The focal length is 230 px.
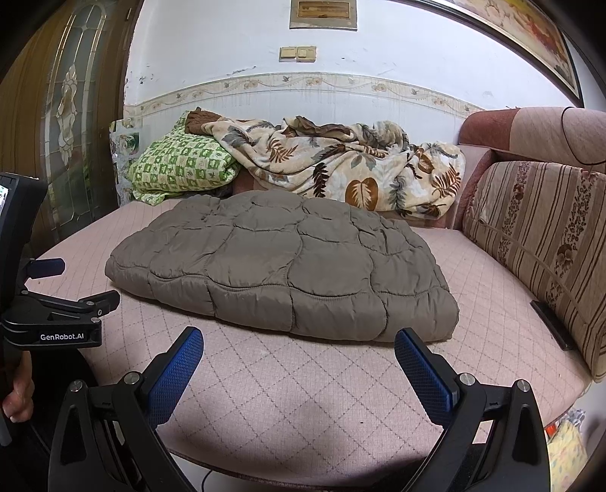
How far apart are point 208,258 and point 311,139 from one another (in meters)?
0.693

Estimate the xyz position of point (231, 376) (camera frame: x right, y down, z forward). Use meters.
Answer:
(-0.071, 0.122, 0.218)

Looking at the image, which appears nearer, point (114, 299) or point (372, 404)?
point (114, 299)

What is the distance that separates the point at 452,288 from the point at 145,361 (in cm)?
50.9

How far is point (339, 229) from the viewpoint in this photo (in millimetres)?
353

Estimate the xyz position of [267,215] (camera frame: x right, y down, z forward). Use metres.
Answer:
(-0.048, -0.070, 0.351)

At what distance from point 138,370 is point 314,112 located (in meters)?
1.094

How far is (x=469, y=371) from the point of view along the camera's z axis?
0.209 metres

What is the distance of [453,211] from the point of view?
2.370ft

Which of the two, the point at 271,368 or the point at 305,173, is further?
the point at 305,173

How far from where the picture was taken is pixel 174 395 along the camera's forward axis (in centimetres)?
7.2

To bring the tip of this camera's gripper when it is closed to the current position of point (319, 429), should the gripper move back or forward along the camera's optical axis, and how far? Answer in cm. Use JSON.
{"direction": "forward", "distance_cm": 4.6}

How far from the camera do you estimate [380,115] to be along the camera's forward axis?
0.861 meters

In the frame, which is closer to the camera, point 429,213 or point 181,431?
point 181,431

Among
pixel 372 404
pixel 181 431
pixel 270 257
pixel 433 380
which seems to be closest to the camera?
pixel 433 380

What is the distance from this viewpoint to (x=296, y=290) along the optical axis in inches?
9.89

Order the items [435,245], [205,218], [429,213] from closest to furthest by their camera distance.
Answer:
1. [205,218]
2. [435,245]
3. [429,213]

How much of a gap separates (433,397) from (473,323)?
0.323 metres

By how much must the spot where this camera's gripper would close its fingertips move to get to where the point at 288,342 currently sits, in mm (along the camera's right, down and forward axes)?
(-14, 61, 138)

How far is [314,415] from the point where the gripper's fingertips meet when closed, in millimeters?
126

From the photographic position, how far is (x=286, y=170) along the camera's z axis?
0.739 metres

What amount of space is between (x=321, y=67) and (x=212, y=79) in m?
0.552

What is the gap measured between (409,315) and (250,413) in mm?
195

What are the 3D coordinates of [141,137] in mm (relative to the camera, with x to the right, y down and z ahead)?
(-874, -681, 933)

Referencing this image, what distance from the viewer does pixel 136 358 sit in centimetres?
21.4

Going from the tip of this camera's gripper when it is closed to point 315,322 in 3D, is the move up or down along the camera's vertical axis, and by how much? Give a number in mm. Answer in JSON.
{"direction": "down", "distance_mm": 29}

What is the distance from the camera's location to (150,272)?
273 millimetres
